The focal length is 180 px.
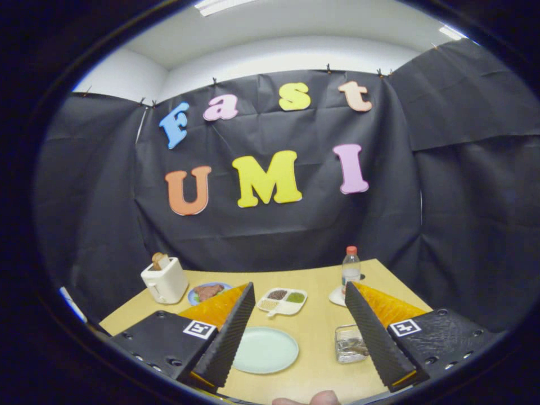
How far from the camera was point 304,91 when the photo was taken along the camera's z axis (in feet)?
2.929

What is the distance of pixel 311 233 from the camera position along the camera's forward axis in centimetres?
95.0

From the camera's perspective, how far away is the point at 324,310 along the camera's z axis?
0.466 meters

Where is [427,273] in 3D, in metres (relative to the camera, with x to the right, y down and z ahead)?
(0.947, 0.517, 0.710)

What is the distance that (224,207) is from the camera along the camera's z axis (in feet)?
3.180

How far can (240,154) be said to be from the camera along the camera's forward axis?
95.6cm

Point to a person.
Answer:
(307,399)

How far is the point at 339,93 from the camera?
34.64 inches

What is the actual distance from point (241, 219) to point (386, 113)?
45.80 inches

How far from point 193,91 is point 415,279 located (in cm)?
211.2

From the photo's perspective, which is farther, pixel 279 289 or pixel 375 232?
pixel 375 232

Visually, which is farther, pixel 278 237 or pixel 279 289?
pixel 278 237

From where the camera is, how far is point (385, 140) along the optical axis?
0.866 meters

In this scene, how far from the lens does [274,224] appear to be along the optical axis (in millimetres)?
963

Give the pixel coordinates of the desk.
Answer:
(316,360)

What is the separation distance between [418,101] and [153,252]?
1.966 metres

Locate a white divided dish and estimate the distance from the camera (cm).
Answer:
[282, 301], 54.4 cm

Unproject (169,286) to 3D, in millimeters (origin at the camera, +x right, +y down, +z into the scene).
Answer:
(-392, 340, 517)

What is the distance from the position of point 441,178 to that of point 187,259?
1.558 meters
